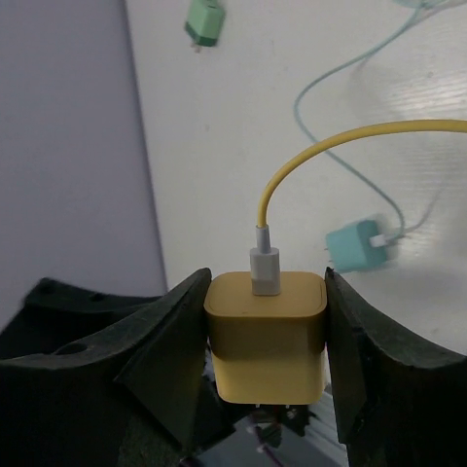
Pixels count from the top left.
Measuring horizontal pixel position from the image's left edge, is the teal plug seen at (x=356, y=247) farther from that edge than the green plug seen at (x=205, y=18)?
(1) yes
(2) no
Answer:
1
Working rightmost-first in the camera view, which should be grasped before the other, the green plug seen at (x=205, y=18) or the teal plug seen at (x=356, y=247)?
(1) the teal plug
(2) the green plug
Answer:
1
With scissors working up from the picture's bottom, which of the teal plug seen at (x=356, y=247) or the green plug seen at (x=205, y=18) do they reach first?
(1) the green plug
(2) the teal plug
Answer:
2
